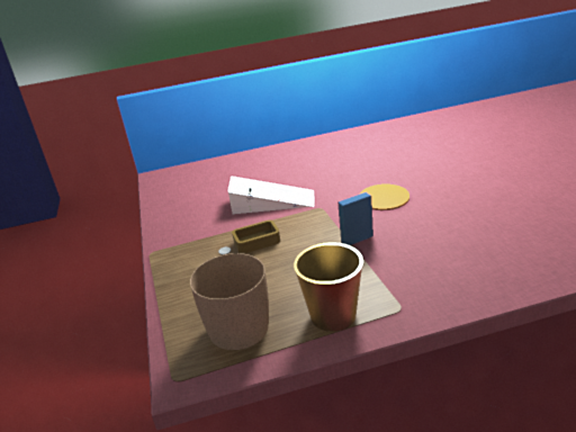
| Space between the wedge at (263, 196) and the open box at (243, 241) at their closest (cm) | 6.9 |
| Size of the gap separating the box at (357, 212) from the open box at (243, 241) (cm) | 9.6 |
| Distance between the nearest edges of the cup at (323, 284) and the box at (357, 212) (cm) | 11.5 |
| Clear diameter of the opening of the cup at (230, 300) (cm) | 8.9 |
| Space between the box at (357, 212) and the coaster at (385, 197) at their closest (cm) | 7.1 |
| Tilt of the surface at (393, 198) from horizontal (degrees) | 0 |
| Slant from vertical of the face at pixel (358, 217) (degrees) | 0 |
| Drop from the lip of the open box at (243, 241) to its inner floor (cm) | 1.6 |
